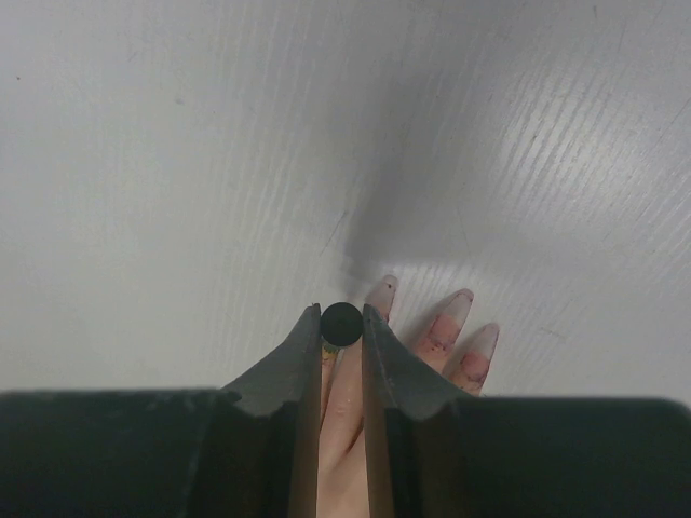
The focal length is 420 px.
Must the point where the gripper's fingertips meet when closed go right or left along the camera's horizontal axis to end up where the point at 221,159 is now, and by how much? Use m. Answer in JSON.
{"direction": "left", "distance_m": 0.048}

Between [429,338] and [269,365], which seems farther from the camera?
[429,338]

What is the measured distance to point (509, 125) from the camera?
0.136 m

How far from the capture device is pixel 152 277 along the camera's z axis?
0.204m

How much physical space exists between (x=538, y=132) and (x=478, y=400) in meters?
0.124

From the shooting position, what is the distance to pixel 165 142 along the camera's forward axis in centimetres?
16.9

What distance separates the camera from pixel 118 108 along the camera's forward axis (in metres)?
0.167

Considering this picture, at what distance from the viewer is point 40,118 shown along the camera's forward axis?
0.178m

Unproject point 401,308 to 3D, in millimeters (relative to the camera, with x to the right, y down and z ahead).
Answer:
(23, 18, 177)

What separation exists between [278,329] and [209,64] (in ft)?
0.378

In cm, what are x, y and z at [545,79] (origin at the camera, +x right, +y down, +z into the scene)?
(6.1, -5.7, 12.7)

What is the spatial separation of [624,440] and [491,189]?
0.407 ft

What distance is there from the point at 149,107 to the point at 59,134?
0.049 metres

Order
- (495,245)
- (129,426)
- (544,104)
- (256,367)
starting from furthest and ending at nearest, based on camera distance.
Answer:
1. (495,245)
2. (544,104)
3. (256,367)
4. (129,426)

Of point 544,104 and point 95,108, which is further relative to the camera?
point 95,108

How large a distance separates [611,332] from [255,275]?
5.76 inches

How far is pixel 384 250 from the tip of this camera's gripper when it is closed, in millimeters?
33

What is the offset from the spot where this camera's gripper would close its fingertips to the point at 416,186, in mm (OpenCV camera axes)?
(26, -46, 3)

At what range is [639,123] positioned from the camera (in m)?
0.127

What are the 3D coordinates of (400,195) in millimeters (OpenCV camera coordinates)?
(20, -25, 155)

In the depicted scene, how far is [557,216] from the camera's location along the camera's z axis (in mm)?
145

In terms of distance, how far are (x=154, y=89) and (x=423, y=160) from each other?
105mm

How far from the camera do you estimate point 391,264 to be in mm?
169

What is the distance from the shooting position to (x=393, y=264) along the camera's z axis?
0.554 feet

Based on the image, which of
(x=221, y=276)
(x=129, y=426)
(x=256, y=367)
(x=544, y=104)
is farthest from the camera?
(x=221, y=276)

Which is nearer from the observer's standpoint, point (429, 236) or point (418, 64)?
point (418, 64)

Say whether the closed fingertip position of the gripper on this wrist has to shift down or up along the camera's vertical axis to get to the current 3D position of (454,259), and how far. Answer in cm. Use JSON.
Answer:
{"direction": "up", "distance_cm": 1.9}
